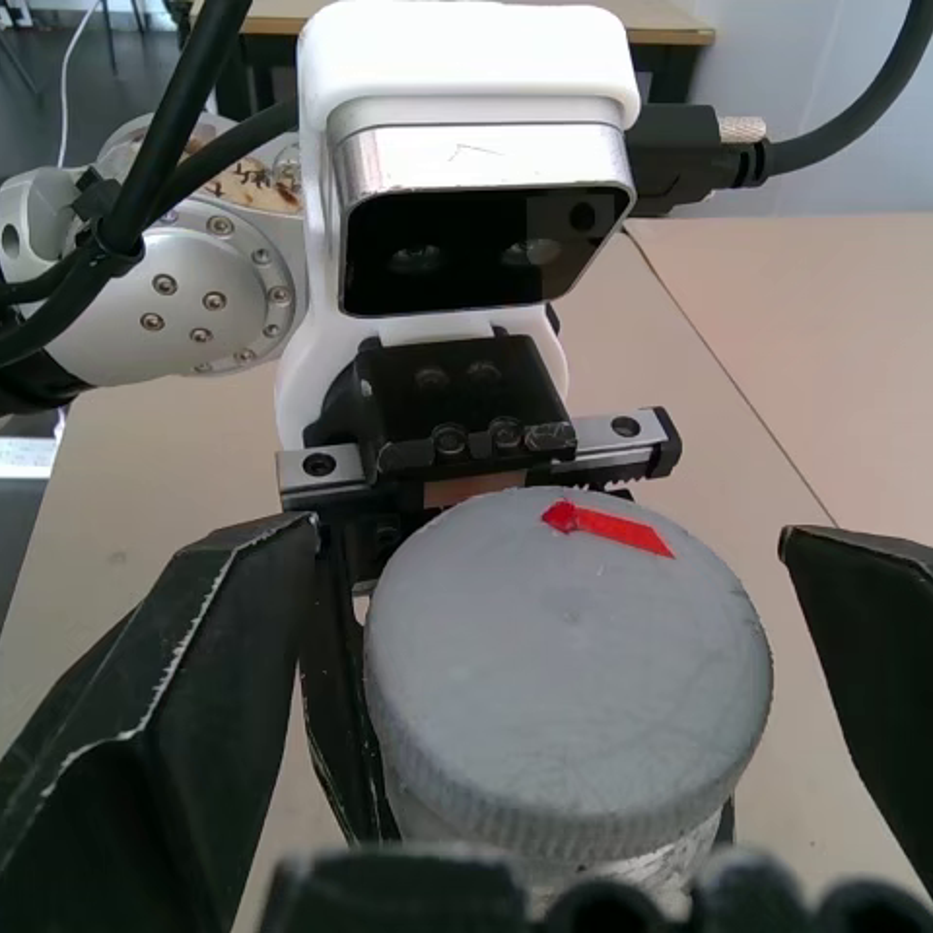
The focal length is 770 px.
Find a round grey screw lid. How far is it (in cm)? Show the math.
Location: (572, 685)
Edge pixels: (366, 674), (770, 674)
Apparent size = 770 - 366 = 404 px
Physical size: about 4.5 cm
Distance from the camera = focal length * physical size / apparent size = 770 * 4.5 / 404 = 8.6 cm
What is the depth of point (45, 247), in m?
0.187
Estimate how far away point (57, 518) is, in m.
0.367
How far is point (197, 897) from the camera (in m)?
0.063
